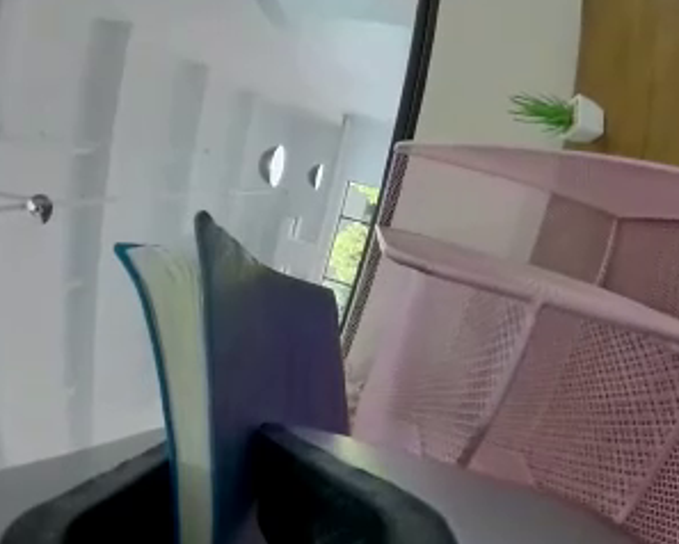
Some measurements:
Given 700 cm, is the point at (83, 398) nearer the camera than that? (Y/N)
Y

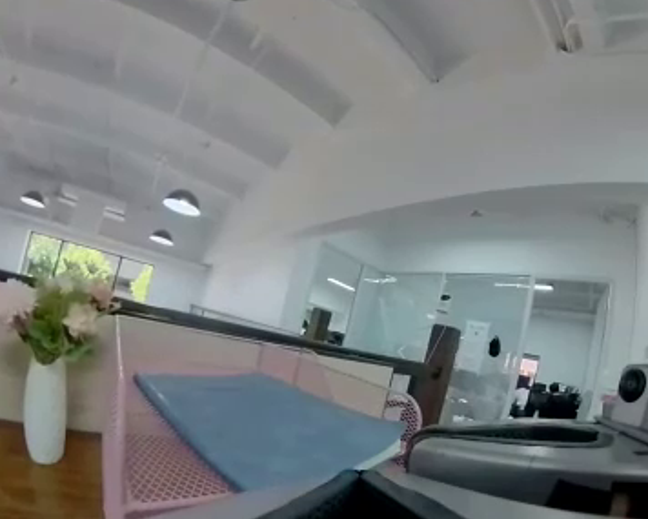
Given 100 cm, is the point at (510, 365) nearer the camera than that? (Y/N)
N

